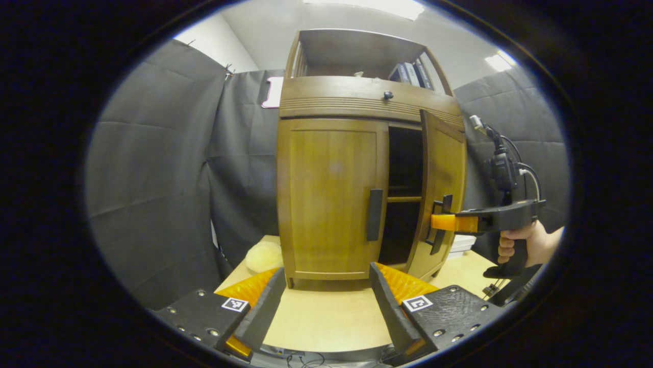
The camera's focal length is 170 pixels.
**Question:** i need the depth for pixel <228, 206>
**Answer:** 108.7 cm.

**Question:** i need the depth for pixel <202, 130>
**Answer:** 86.6 cm.

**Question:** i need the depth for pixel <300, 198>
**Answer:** 52.1 cm.

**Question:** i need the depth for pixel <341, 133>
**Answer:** 48.6 cm.

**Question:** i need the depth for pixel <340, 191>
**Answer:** 51.4 cm.

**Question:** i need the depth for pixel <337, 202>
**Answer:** 51.9 cm.

